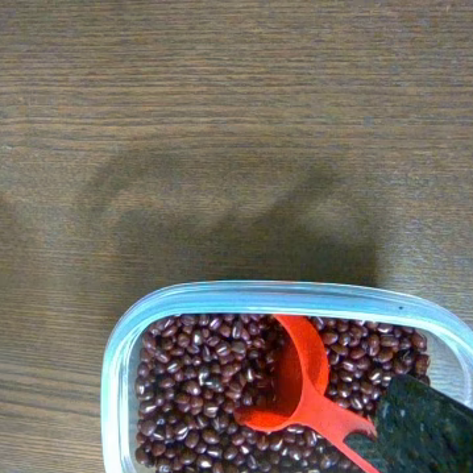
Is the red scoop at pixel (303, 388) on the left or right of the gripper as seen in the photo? right
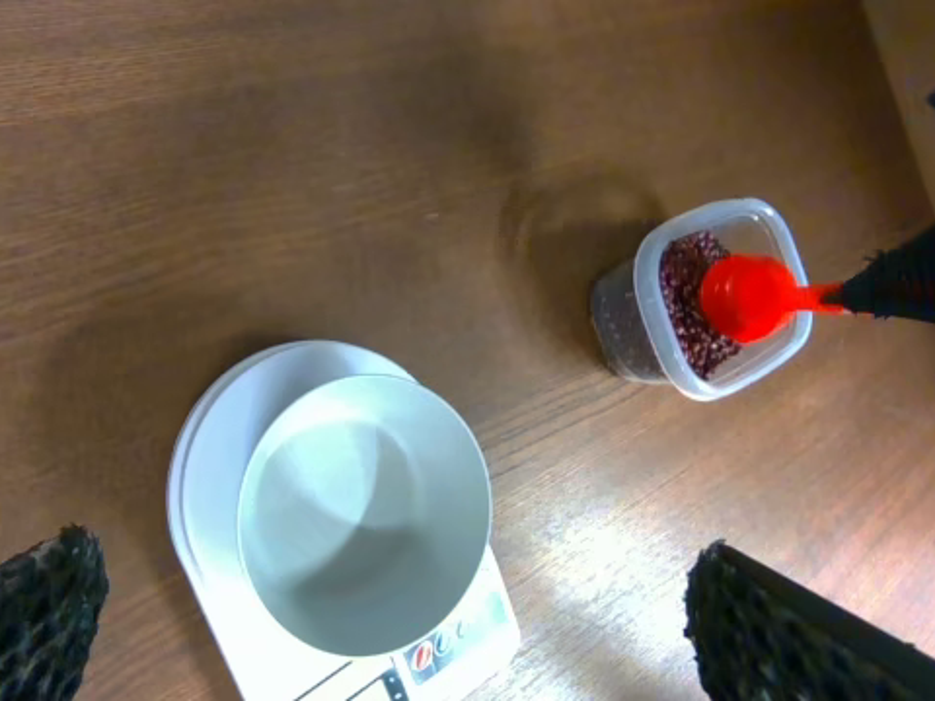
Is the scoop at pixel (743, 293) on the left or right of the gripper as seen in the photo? right
